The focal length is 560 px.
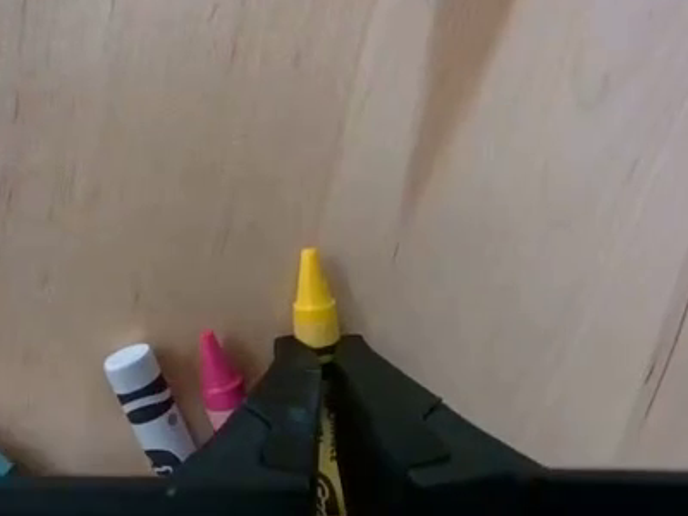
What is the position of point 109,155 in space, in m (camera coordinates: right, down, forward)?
(-0.040, -0.018, 0.091)

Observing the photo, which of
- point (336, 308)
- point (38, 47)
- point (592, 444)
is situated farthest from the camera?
point (592, 444)

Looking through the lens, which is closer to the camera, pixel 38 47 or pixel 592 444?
pixel 38 47

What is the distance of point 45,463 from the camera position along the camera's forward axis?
0.096 metres

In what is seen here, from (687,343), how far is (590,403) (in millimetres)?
29

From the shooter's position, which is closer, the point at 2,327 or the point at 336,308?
the point at 2,327

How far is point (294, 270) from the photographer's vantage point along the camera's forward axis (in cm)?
10.7

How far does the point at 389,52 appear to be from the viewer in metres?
0.105

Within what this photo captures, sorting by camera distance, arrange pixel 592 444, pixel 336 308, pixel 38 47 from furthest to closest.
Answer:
pixel 592 444 > pixel 336 308 > pixel 38 47

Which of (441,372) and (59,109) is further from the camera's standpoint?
(441,372)

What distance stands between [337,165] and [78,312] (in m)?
0.054

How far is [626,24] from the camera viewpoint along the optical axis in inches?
4.79

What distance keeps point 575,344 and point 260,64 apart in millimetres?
93

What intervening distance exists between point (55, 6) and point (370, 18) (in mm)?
54

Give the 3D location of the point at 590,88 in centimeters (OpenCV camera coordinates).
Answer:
(5.0, -3.5, 12.2)

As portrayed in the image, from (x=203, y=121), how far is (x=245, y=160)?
0.033ft

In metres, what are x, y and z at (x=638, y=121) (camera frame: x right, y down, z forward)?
(0.062, -0.029, 0.127)

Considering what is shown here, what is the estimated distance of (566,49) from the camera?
4.64 inches

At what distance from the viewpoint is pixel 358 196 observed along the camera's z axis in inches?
4.27

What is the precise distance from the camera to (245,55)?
96 mm

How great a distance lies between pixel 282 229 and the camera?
4.11 inches

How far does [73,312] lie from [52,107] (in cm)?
3.5

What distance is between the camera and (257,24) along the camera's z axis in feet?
0.314
